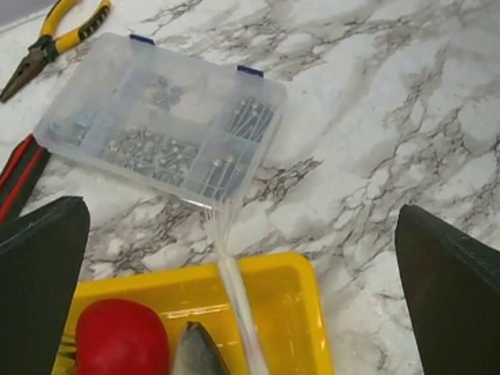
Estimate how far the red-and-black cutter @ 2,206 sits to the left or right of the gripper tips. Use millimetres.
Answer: left: 223
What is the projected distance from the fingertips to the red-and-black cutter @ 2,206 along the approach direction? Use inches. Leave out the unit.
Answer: 7.2
